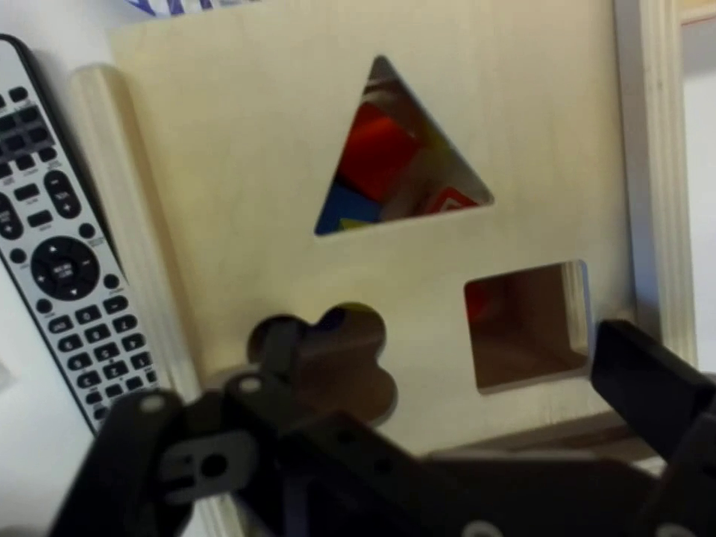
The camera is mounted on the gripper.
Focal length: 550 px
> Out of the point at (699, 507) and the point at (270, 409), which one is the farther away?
Farther: the point at (270, 409)
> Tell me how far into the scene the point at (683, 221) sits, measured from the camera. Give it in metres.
Its depth is about 0.145 metres.
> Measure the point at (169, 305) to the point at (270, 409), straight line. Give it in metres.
0.047 metres
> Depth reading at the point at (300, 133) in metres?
Depth: 0.139 metres.
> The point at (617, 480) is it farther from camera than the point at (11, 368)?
No
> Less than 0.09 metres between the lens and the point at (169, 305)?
No
